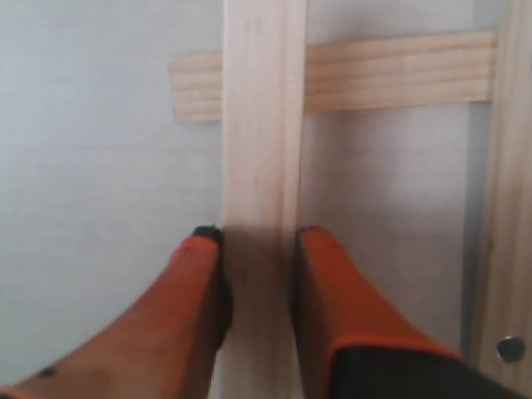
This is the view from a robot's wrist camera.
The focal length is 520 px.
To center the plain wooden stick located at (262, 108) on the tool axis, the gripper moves 0.0 in to the right and 1.5 in up.
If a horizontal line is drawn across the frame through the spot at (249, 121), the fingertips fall below it.
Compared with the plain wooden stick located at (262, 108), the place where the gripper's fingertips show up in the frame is lower.
